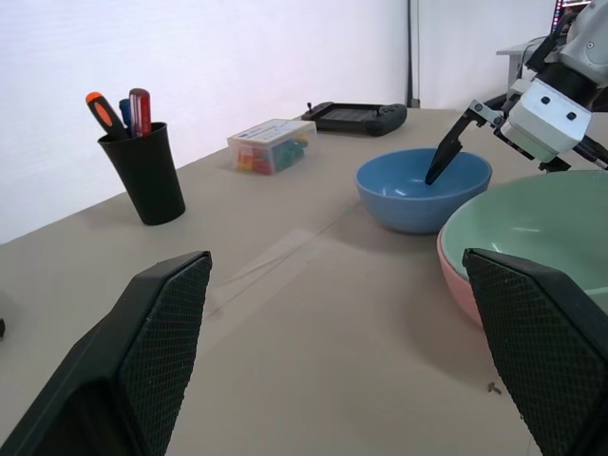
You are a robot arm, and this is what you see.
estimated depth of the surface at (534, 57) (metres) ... 0.298
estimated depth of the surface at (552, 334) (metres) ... 0.067
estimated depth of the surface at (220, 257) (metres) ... 0.407
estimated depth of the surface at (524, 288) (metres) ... 0.075
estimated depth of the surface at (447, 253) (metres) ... 0.250
